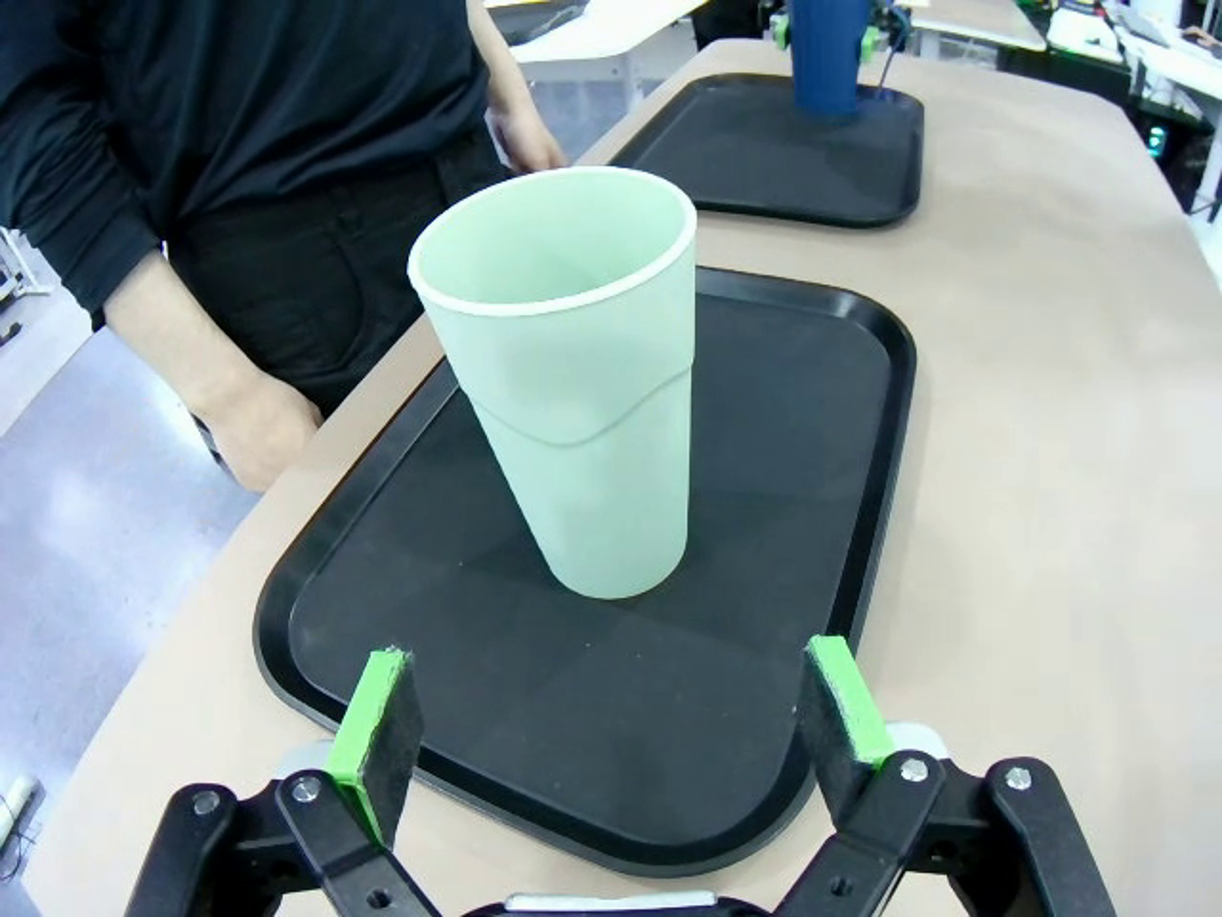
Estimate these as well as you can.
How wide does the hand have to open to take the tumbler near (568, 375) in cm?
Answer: 7.4
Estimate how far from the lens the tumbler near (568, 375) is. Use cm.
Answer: 18.8
